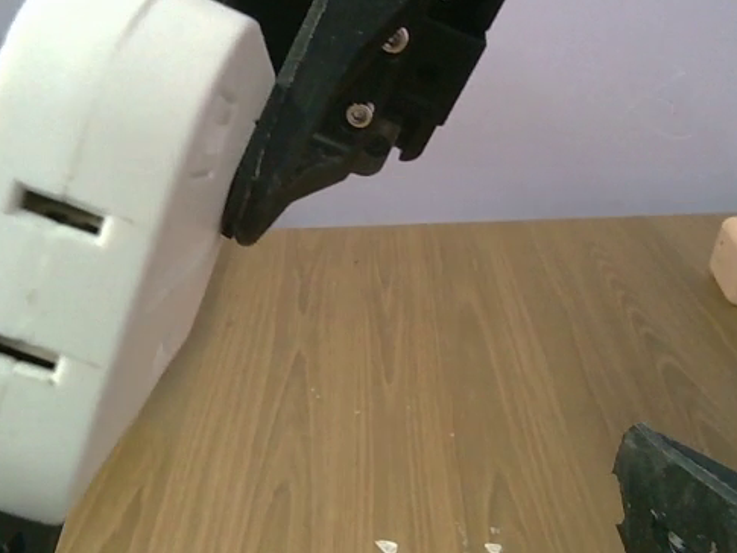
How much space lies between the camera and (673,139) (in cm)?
65.6

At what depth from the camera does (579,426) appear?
1.335 feet

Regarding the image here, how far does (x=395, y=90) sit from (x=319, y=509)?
0.906 ft

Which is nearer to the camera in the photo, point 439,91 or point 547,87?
point 439,91

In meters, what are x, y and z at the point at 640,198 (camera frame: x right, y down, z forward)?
(0.310, -0.090, 0.692)

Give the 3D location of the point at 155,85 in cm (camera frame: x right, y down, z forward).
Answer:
(-1.7, -1.5, 4.7)

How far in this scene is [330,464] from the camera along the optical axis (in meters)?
0.38

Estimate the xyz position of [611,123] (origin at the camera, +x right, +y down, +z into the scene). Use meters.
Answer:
(0.260, -0.164, 0.646)

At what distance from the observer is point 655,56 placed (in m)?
0.61

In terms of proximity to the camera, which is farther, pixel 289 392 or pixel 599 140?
pixel 599 140

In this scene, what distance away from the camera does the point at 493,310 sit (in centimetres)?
51.7

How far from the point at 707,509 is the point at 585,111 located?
62.9 centimetres

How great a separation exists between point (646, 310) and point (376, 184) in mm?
313

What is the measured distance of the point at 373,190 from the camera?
2.248ft

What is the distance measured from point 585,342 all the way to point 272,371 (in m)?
0.25

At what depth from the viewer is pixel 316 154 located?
141 millimetres

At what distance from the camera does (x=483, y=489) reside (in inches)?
14.40

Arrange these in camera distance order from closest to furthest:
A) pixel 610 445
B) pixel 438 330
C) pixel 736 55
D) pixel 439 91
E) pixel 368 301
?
pixel 439 91 → pixel 610 445 → pixel 438 330 → pixel 368 301 → pixel 736 55

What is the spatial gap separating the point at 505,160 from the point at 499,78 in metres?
0.09

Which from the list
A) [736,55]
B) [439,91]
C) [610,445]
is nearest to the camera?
[439,91]

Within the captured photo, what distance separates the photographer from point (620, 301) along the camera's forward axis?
0.52m

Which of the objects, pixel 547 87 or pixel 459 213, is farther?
pixel 459 213

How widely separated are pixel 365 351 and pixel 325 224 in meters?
0.27
